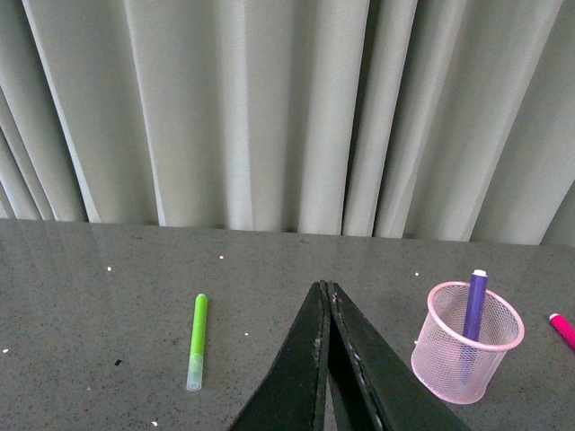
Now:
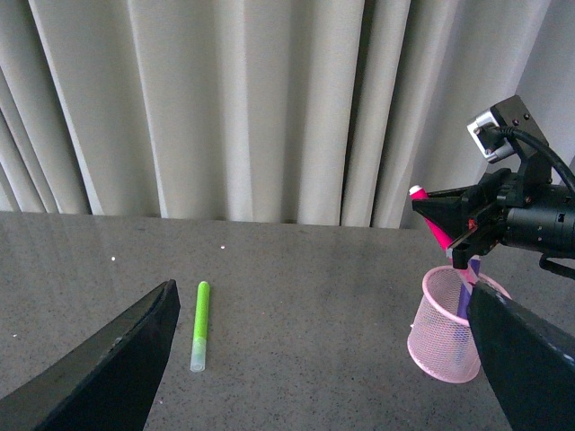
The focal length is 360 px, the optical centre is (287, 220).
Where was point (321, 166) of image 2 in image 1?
[322, 175]
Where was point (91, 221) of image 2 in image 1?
[87, 229]
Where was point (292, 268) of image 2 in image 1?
[292, 279]
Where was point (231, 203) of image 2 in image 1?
[230, 211]
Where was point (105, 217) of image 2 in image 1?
[102, 225]
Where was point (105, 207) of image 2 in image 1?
[102, 215]
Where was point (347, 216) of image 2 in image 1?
[349, 226]
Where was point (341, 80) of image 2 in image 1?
[344, 87]
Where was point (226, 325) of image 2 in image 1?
[224, 340]
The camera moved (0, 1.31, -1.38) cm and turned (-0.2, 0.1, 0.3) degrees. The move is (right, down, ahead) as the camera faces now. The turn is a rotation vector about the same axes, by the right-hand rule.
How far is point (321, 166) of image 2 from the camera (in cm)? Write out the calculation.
In image 1: (322, 175)
Lens distortion: small
With the camera's turn undone = (322, 175) rotated by (0.2, -0.1, -0.3) degrees = (321, 174)
Disparity in y = 174 - 166 = 8 px, too small to triangulate
Depth ~ 60.2 cm
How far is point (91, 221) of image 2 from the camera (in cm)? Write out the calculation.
In image 1: (87, 229)
Lens distortion: small
With the camera's turn undone = (87, 229) rotated by (0.2, -0.1, -0.3) degrees = (86, 229)
Disparity in y = 229 - 221 = 8 px, too small to triangulate
Depth ~ 64.4 cm
